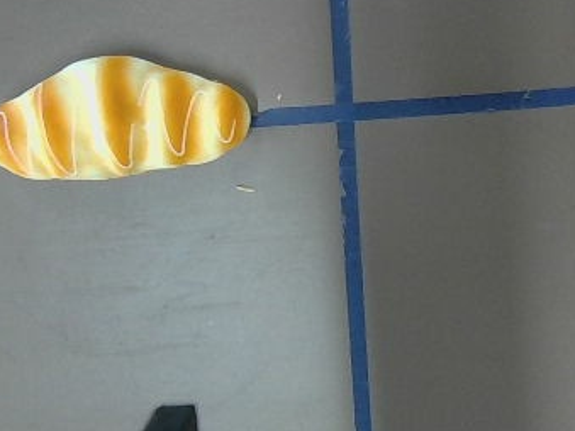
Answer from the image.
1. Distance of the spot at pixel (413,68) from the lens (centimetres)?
42.7 cm
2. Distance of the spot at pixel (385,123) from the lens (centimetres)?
43.4 cm
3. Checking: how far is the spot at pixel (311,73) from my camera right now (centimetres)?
43.1 cm
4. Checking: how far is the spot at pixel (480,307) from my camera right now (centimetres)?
45.5 cm
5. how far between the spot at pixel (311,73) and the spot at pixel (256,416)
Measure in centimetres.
20.5 cm
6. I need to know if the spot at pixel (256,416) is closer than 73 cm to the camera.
yes
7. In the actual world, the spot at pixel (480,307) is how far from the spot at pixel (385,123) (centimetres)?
12.2 cm
